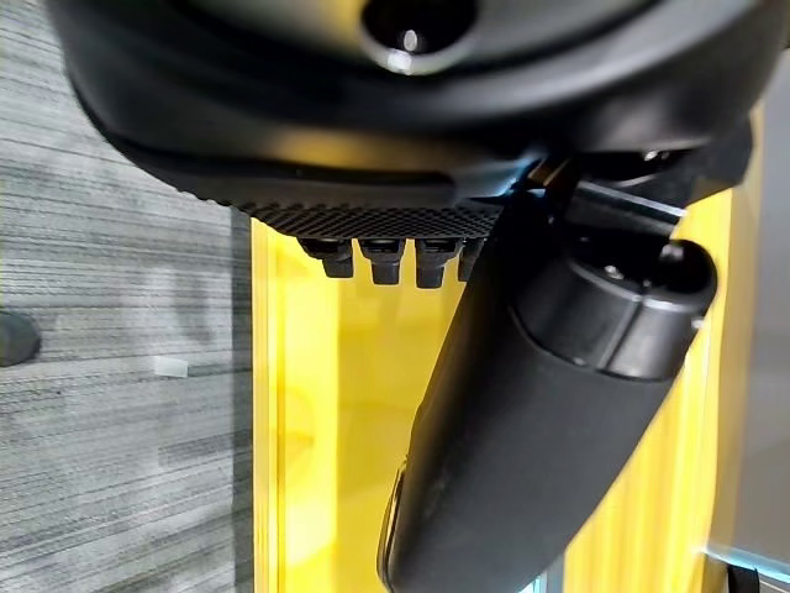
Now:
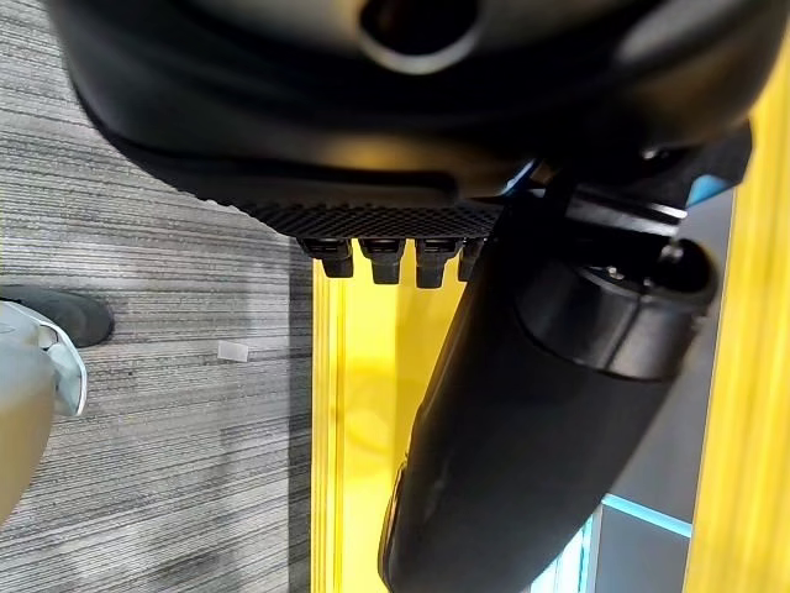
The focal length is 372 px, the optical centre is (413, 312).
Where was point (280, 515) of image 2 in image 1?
[225, 535]
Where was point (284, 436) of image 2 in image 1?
[228, 453]
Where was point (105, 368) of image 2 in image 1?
[31, 388]
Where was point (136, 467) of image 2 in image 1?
[65, 491]
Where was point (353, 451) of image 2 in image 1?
[295, 466]
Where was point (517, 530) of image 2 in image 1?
moved
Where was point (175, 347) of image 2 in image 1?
[108, 364]
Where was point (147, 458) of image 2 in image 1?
[77, 481]
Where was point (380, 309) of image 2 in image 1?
[321, 320]
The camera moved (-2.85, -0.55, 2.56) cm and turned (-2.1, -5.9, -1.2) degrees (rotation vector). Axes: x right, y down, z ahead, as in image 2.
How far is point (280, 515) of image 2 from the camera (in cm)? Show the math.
In image 1: (225, 535)
Lens distortion: small
With the camera's turn undone = (225, 535) rotated by (2.1, 5.9, 1.2) degrees = (270, 504)
Shift in y = 504 − 515 = -11 px
Pixels from centre = 504 − 312 = 192 px
Depth = (focal length × move down − pixels from centre × move ahead) ÷ shift = (372 × (-0.55) − 192 × 2.56) ÷ (-11) = (-204.6 − 491.52) ÷ (-11) = -696.12 ÷ (-11) = 63.3 cm
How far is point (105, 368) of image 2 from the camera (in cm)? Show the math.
In image 1: (31, 388)
Lens distortion: small
With the camera's turn undone = (31, 388) rotated by (2.1, 5.9, 1.2) degrees = (103, 361)
Shift in y = 361 − 368 = -7 px, too small to triangulate
Depth ≈ 48.0 cm
